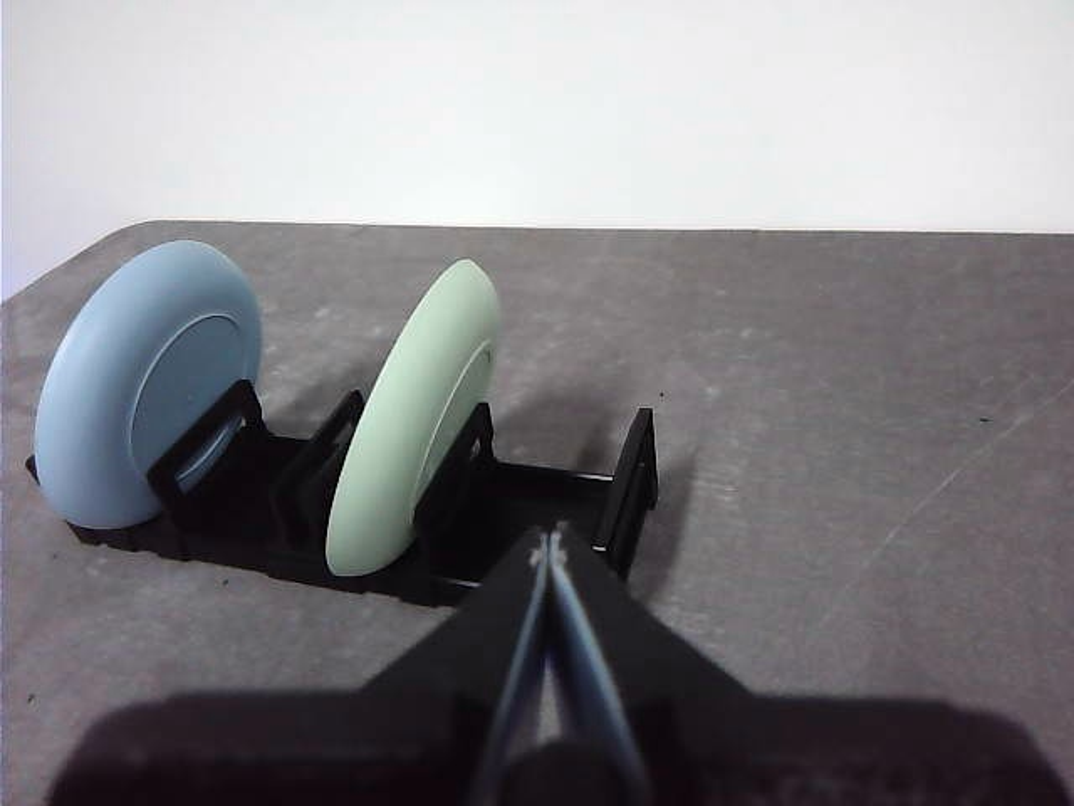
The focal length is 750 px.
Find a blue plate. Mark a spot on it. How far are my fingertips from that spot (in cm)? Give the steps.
Where the fingertips would meet: at (556, 582), depth ≈ 12.3 cm
Blue plate: at (165, 334), depth ≈ 45.0 cm
Ahead = object depth - fingertip depth = 45.0 - 12.3 = 32.7 cm
Right of the fingertips ≈ -22.9 cm
Down from the fingertips ≈ -6.9 cm
Straight-line distance = √(ahead² + right² + down²) = √(32.7² + (-22.9)² + (-6.9)²) = 40.5 cm
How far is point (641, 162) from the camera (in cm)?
79.0
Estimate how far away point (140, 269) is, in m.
0.436
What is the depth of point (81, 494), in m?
0.444
